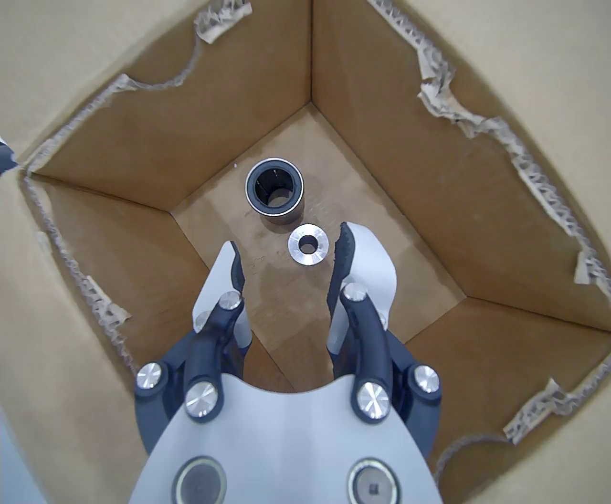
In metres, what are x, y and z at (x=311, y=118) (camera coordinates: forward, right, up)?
(0.263, 0.018, 0.146)

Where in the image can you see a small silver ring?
[308, 245]

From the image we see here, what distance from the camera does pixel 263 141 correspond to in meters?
0.265

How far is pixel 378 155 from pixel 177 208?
0.232 metres

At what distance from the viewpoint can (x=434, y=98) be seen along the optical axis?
4.65 inches

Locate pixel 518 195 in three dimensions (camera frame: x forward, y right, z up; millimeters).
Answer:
(115, 123, 25)

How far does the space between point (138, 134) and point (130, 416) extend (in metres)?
0.174

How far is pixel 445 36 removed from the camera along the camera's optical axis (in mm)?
102

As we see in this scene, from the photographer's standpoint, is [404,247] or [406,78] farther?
[404,247]

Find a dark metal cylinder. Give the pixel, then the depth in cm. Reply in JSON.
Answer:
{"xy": [275, 192], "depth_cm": 24.7}

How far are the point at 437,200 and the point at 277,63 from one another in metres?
0.176

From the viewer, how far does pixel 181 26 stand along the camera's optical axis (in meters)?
0.117

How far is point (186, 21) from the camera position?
11.7 centimetres

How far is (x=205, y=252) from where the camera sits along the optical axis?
26.3 cm

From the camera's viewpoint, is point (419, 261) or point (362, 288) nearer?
point (362, 288)

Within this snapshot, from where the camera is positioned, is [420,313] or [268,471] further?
[420,313]

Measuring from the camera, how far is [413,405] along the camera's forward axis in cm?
6.1

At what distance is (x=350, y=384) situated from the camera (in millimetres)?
61

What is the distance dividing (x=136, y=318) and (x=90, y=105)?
0.127m
